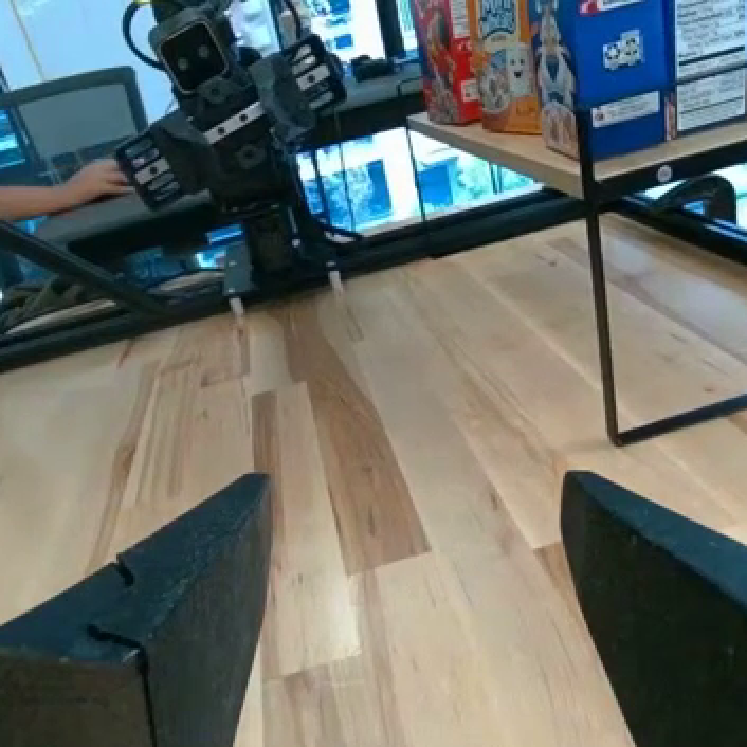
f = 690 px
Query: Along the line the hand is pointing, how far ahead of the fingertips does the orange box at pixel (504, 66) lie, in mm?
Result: 390 mm
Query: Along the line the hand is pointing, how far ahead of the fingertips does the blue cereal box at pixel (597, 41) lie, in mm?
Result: 253 mm
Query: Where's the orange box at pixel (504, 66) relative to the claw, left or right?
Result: right
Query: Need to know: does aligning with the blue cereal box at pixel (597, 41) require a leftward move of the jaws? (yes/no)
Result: no
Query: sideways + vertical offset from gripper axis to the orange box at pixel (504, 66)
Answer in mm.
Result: 81 mm to the right, 91 mm up
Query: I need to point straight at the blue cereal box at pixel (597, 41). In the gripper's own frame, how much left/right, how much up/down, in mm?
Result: 98 mm to the right, 92 mm up
